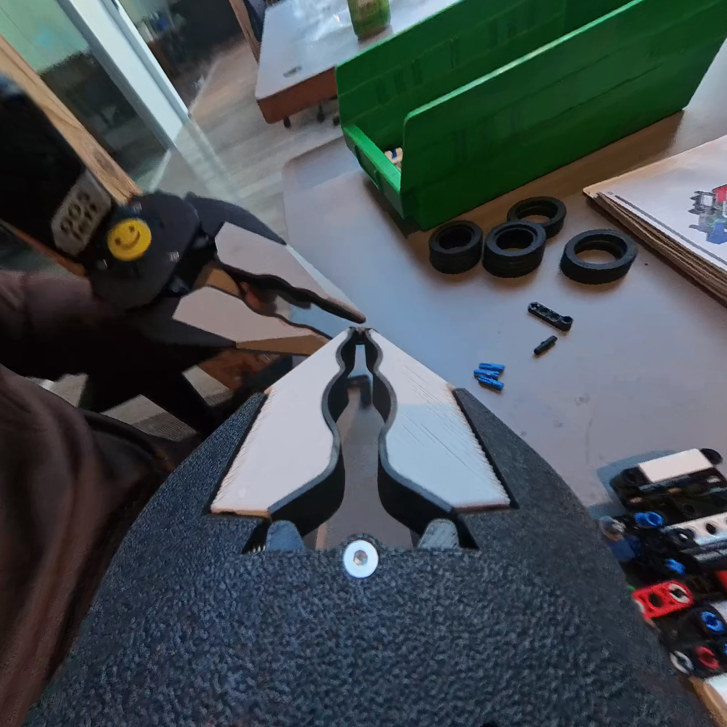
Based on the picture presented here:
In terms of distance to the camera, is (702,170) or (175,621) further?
(702,170)

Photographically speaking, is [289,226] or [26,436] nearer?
[26,436]

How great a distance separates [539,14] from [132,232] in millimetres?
494

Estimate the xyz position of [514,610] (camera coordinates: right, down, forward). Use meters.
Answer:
(0.023, 0.037, 0.046)

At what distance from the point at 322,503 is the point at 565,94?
1.103ft

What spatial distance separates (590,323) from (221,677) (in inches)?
9.65

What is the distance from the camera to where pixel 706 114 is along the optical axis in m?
0.271

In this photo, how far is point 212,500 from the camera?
0.212 feet

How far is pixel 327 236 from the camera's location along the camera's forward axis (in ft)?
1.152

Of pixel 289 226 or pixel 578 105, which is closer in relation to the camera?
pixel 578 105

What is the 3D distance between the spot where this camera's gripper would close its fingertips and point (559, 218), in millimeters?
205

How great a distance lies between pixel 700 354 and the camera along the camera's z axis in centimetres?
17.5

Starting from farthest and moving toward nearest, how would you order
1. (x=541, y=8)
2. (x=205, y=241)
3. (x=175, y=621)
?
(x=541, y=8) > (x=205, y=241) > (x=175, y=621)

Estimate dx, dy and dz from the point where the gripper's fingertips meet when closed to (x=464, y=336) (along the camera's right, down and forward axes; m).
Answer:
(0.076, -0.006, 0.075)

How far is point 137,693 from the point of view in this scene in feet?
0.125

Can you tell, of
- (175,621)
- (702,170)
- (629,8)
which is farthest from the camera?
(702,170)

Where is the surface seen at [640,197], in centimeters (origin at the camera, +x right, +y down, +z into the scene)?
(20.7, -12.4, 22.8)

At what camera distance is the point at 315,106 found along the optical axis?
106.76 inches

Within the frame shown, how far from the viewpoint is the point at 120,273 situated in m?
0.174

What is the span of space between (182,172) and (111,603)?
12.609ft

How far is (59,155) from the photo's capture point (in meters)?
0.133

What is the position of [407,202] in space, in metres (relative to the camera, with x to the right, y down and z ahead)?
(0.038, -0.141, 0.267)

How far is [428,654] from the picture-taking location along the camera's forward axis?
41mm

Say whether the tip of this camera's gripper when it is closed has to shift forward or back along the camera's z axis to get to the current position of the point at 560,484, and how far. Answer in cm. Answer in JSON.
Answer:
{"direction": "back", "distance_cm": 8.4}

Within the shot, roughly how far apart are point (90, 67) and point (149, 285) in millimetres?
4588

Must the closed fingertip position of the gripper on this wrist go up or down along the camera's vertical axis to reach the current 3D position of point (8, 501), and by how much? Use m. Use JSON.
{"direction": "down", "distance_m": 0.096}

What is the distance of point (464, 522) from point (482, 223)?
29.1cm
